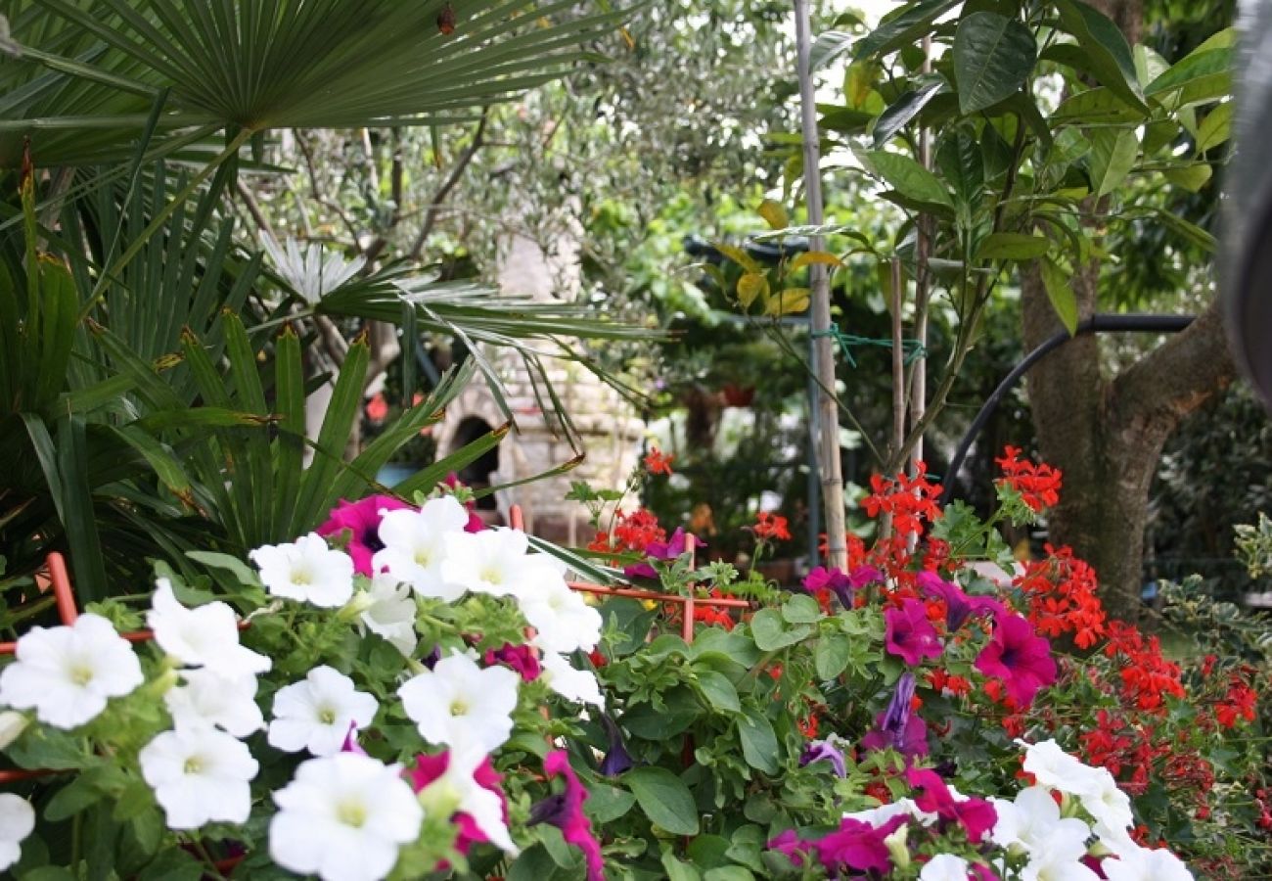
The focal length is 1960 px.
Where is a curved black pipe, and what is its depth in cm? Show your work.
Pixel: (1042, 352)
Edge pixels: (940, 503), (1190, 314)
Size in pixels = √((1190 - 940)² + (503 - 314)²) = 313 px
Real size ≈ 53.4 cm
Distance = focal length × real size / size in pixels = 1960 × 53.4 / 313 = 334.4 cm
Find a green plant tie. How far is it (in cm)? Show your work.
Pixel: (872, 342)
Edge pixels: (813, 337), (927, 352)
Size in pixels = √((927 - 813)² + (352 - 337)²) = 115 px
Real size ≈ 17.1 cm
Distance = focal length × real size / size in pixels = 1960 × 17.1 / 115 = 291.4 cm
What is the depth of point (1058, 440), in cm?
395.9
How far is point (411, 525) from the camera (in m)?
1.969
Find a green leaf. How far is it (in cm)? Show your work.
Pixel: (991, 59)
Edge pixels: (971, 113), (1006, 18)
Size in pixels = √((1006 - 971)² + (113 - 18)²) = 101 px
Real size ≈ 12.7 cm
Distance = focal length × real size / size in pixels = 1960 × 12.7 / 101 = 246.5 cm
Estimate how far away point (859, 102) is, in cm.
302.7
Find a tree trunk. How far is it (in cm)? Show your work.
Pixel: (1113, 432)
Edge pixels: (1098, 266), (1111, 613)
Size in pixels = √((1111 - 1098)² + (613 - 266)²) = 347 px
Real size ≈ 68.2 cm
Distance = focal length × real size / size in pixels = 1960 × 68.2 / 347 = 385.2 cm
